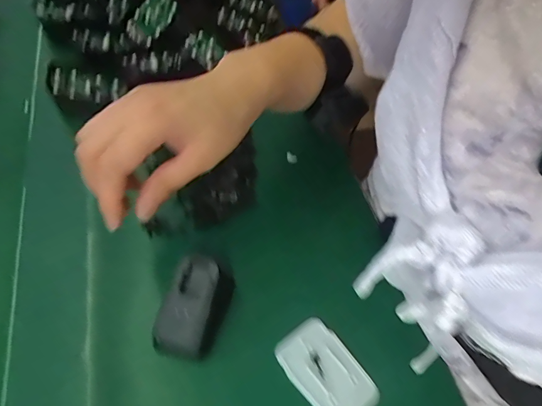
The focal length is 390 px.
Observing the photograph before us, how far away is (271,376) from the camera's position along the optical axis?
33.4 cm

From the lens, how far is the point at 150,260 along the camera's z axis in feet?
1.071

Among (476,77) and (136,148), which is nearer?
(476,77)

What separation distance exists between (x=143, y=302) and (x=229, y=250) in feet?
0.280

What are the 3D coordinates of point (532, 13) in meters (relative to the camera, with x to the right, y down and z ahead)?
(0.110, -0.080, 0.159)

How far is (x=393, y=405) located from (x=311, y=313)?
107 mm

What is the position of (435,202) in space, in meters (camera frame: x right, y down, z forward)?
(0.083, 0.000, 0.190)

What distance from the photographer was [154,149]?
0.817 ft

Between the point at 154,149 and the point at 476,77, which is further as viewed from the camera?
the point at 154,149

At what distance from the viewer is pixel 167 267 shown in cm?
33.1

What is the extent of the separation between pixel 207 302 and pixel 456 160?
0.600 ft

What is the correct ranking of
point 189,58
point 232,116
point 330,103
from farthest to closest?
point 189,58 > point 330,103 > point 232,116

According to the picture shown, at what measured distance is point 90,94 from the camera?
0.390 m

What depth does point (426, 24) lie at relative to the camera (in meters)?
0.206

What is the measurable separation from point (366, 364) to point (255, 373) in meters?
0.102

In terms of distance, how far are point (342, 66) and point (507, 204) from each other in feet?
0.717

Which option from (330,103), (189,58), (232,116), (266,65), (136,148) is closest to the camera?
(136,148)

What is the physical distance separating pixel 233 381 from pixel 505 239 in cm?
24.7

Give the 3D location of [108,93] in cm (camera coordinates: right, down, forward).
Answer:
(-15.9, -10.7, 39.9)

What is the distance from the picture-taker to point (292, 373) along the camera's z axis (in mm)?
269

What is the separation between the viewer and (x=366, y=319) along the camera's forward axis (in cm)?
35.9

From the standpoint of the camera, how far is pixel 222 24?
464 mm

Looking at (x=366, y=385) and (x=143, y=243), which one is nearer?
(x=366, y=385)
